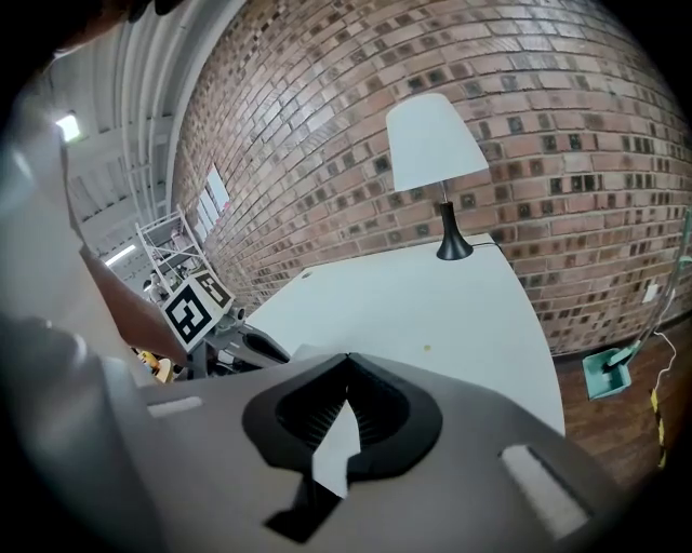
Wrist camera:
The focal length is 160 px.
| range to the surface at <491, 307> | 20.3 cm |
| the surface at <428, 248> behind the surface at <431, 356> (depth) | 27.9 cm |
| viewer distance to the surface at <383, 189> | 48.2 cm |
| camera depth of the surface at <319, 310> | 42.1 cm |
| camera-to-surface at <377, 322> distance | 29.5 cm |
